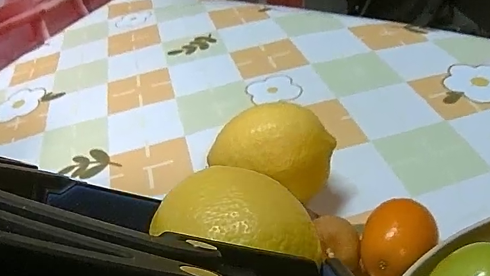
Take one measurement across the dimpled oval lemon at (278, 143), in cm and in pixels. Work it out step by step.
True span ≈ 5.7 cm
Edge pixels: (225, 123), (329, 164)
Span in pixels = sqrt((329 - 225)^2 + (164 - 123)^2) = 112 px
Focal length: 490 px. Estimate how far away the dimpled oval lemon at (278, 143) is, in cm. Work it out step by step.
Distance from the camera = focal length * true span / span in pixels = 490 * 5.7 / 112 = 24.9 cm
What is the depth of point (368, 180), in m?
0.274
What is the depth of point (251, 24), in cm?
46.9
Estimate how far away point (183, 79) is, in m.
0.401
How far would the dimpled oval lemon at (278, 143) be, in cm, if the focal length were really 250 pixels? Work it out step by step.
Distance from the camera = focal length * true span / span in pixels = 250 * 5.7 / 112 = 12.7 cm
